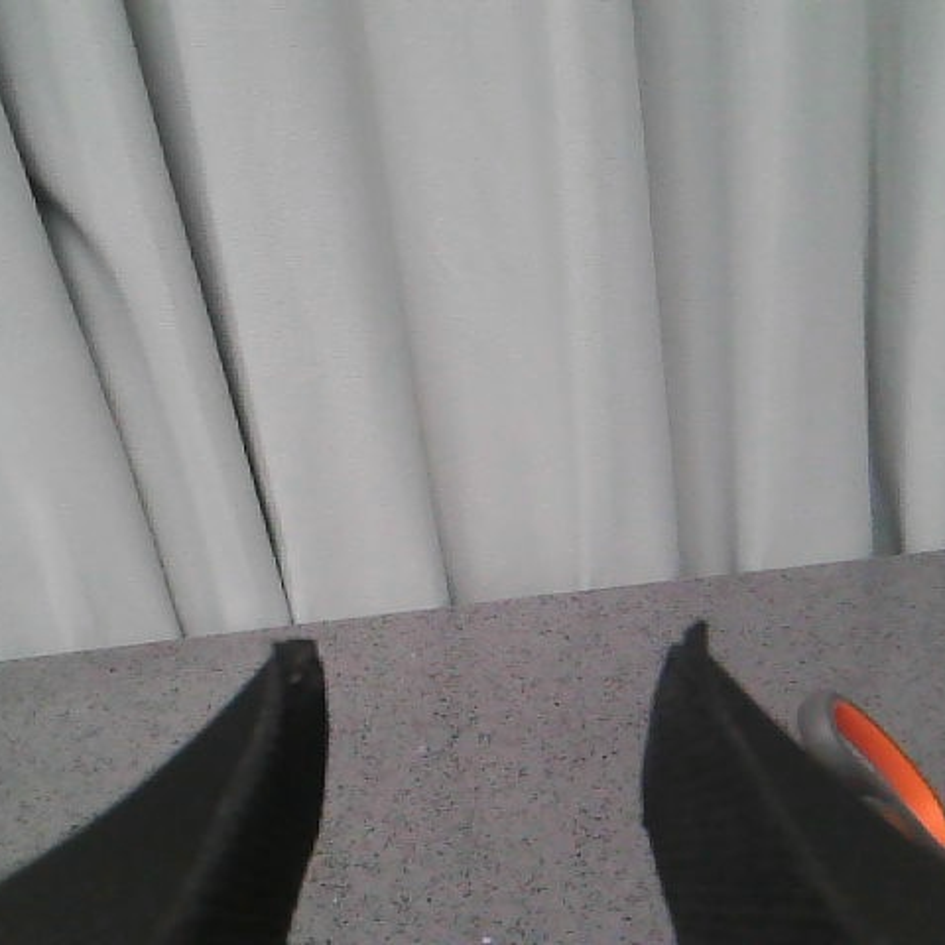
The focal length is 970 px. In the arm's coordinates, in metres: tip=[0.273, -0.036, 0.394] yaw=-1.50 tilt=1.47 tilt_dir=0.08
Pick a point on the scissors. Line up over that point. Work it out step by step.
Scissors: at (841, 737)
Going straight down, the gripper lands: below the image
Gap right in the image ≈ 0.100 m
Gap up in the image ≈ 0.135 m
Image right, in the arm's axes = (cos(yaw), sin(yaw)) = (cos(-1.50), sin(-1.50)) = (0.071, -0.997)
Image up, in the arm's axes = (-sin(yaw), cos(yaw)) = (0.997, 0.071)
Move = gap right · image right + gap up · image up = 0.100 · (0.071, -0.997) + 0.135 · (0.997, 0.071) = (0.142, -0.090) m
New position = tip + move = (0.273, -0.036) + (0.142, -0.090) = (0.415, -0.126) m
Length of the move = √(0.142² + (-0.090)²) = 0.168 m
Lined up before moving (within 0.02 m)? 0.168 ≥ 0.02, so no
